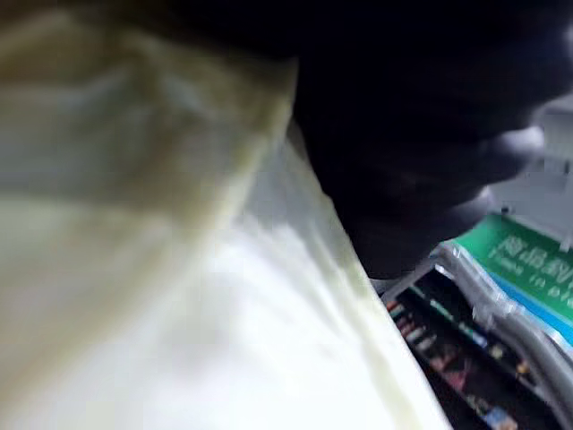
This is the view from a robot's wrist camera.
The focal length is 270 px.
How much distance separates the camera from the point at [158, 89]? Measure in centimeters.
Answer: 7.2 cm.
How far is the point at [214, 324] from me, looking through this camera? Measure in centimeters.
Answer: 9.3 cm.
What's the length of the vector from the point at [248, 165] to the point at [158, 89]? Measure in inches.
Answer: 1.2 in.
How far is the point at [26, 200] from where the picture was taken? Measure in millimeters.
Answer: 77 mm.
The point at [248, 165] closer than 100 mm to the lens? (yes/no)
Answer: Yes.
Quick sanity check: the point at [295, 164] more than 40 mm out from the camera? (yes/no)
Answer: Yes.
